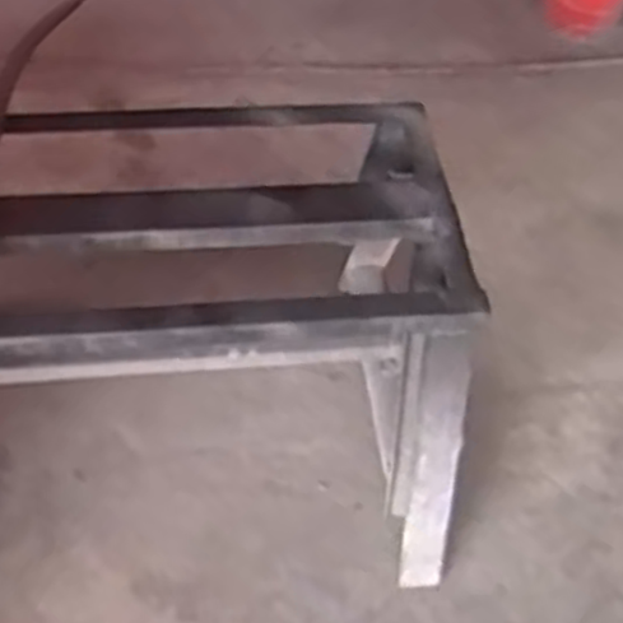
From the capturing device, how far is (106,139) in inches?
51.83

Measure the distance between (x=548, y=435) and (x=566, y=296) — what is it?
200 mm

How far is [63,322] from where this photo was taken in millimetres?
750

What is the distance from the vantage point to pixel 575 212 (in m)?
1.308

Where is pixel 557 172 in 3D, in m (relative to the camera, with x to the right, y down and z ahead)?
(0.350, -0.198, 1.338)

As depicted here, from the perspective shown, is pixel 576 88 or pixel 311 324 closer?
pixel 311 324

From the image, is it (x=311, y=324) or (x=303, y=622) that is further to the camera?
(x=303, y=622)

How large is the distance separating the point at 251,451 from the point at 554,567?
34.2cm

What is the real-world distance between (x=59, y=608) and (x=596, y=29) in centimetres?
114.3

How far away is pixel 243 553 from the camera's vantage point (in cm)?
102.0

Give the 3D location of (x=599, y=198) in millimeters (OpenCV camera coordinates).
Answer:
(402, -160, 1322)

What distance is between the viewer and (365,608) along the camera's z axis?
99.8 centimetres

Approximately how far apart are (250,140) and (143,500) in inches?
21.21

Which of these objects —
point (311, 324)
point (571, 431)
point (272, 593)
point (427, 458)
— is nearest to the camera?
point (311, 324)

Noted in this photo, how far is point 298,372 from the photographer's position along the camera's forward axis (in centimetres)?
114.0

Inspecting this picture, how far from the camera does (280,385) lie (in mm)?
1116

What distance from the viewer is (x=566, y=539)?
105.9 cm

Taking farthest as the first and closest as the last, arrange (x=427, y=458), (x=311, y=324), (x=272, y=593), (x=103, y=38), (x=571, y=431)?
(x=103, y=38) → (x=571, y=431) → (x=272, y=593) → (x=427, y=458) → (x=311, y=324)

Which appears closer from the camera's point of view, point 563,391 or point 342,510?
point 342,510

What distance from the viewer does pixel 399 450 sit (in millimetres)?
995

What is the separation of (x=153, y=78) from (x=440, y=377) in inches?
31.34

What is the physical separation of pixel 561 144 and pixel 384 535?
65.7 cm

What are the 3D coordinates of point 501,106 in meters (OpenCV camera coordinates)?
(0.285, -0.307, 1.394)
